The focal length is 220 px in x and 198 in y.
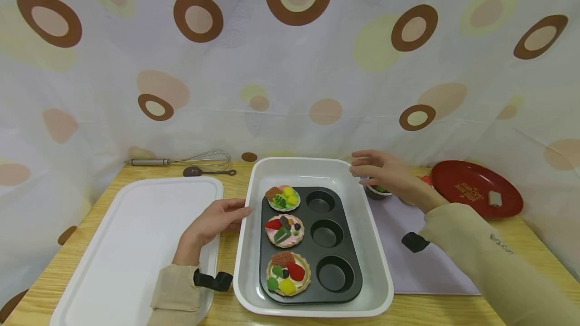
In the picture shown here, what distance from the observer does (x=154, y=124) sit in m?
0.524

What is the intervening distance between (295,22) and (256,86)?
0.144 m

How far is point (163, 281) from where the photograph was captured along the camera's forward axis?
0.316 meters

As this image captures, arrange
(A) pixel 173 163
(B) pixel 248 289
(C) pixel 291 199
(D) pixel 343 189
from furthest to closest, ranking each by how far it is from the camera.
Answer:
1. (A) pixel 173 163
2. (D) pixel 343 189
3. (C) pixel 291 199
4. (B) pixel 248 289

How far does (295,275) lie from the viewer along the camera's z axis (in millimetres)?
358

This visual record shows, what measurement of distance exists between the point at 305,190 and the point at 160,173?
387 millimetres

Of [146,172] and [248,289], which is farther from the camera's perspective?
[146,172]

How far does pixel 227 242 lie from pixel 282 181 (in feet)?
0.669

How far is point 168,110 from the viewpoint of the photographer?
49.2cm

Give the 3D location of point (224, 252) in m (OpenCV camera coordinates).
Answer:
(-0.119, 0.194, 0.445)

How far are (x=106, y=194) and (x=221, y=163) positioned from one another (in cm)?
28.2

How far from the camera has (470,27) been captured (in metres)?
0.382

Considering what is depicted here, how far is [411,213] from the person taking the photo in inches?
20.43

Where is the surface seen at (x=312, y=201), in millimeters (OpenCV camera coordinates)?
(63, 96, 514)

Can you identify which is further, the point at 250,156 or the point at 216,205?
the point at 250,156

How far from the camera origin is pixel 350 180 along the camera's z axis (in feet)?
1.851

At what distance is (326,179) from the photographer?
0.565 metres

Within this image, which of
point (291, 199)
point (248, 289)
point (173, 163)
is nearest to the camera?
point (248, 289)

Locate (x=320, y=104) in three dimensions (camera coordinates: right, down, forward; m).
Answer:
(0.078, -0.144, 0.491)

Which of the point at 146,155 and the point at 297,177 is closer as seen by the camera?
the point at 297,177

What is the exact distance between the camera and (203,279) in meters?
0.338

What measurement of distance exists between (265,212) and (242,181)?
0.140 meters

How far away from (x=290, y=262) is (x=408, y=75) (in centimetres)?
44.6
